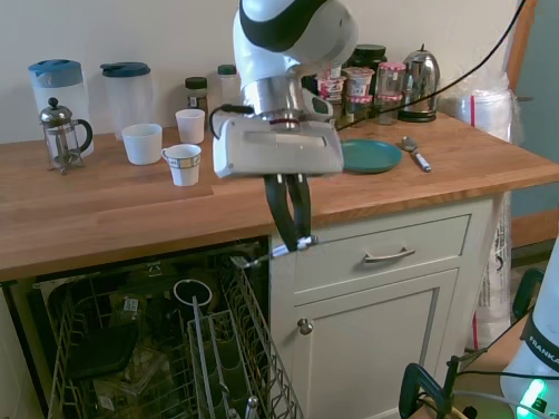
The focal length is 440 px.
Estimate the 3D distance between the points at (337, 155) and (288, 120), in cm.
10.0
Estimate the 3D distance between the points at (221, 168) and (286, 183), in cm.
9.4
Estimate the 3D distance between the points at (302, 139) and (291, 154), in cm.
3.5
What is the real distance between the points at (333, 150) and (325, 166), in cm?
3.1
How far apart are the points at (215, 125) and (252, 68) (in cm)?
10.3
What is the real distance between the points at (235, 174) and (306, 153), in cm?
11.2
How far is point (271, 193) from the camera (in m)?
0.590
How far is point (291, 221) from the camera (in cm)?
57.7
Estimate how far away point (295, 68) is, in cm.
60.1
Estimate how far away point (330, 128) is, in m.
0.644
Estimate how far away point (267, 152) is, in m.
0.579
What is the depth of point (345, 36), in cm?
56.3
